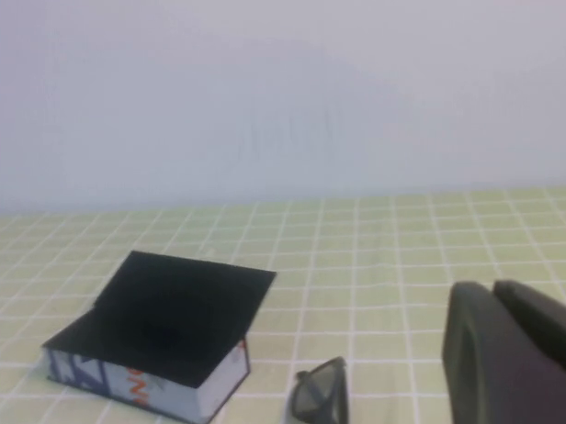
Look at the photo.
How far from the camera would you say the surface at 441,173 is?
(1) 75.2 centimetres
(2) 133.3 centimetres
(1)

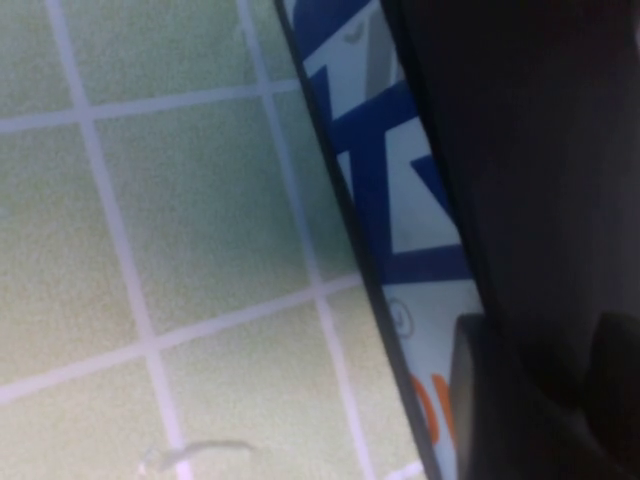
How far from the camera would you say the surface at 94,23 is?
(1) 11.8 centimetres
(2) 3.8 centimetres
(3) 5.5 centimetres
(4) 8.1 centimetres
(1)

